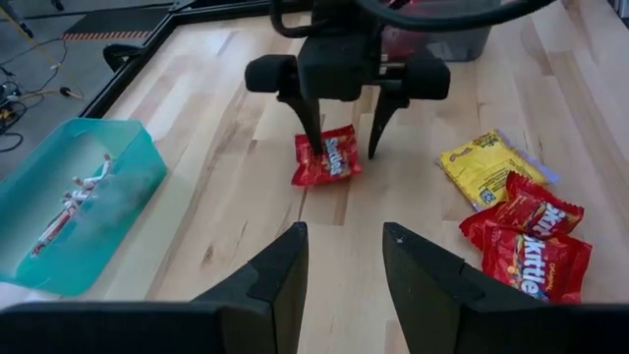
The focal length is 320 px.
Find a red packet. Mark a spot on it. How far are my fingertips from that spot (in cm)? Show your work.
Where the fingertips would meet: at (346, 235), depth ≈ 11.0 cm
Red packet: at (328, 167), depth ≈ 32.3 cm
Forward = object depth − fingertip depth = 32.3 − 11.0 = 21.3 cm
Right of the fingertips ≈ 0.1 cm
Down from the fingertips ≈ -3.1 cm
Distance = √(forward² + right² + down²) = √(21.3² + 0.1² + (-3.1)²) = 21.5 cm
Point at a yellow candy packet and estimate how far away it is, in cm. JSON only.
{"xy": [477, 165], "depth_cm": 29.5}
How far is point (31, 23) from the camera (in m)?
3.471
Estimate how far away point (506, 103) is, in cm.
35.6
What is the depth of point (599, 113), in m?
0.323
